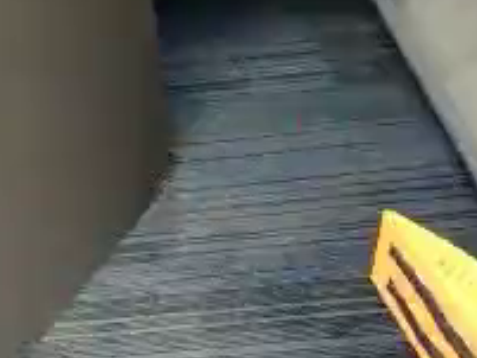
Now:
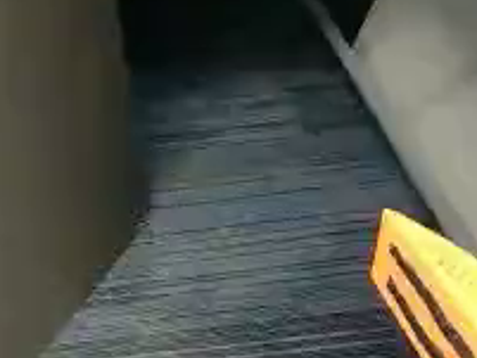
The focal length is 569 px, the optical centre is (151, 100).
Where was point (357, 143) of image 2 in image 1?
[393, 99]
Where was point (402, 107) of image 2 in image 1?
[442, 62]
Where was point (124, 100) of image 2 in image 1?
[149, 53]
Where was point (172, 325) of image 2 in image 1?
[197, 285]
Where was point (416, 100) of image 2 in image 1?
[459, 55]
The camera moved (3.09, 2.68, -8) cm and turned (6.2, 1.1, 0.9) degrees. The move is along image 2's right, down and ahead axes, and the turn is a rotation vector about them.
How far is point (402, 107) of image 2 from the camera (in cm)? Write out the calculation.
Same point in image 1: (442, 62)
Lens distortion: small
Corrected for the turn = (442, 62) rotated by (-6.2, -1.1, -0.9) degrees = (428, 119)
Parallax in x = 428 - 402 = 26 px
Pixels from centre = 428 - 151 = 277 px
Depth = (focal length * move right - pixels from centre * move ahead) / parallax = (569 * 3.09 - 277 * (-8)) / 26 = (1758.21 - (-2216)) / 26 = 3974.21 / 26 = 152.9 cm
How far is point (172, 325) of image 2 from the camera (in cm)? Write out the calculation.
Same point in image 1: (197, 285)
Lens distortion: small
Corrected for the turn = (197, 285) rotated by (-6.2, -1.1, -0.9) degrees = (191, 355)
Parallax in y = 355 - 325 = 30 px
Pixels from centre = 355 - 100 = 255 px
Depth = (focal length * move down - pixels from centre * move ahead) / parallax = (569 * 2.68 - 255 * (-8)) / 30 = (1524.92 - (-2040)) / 30 = 3564.92 / 30 = 118.8 cm
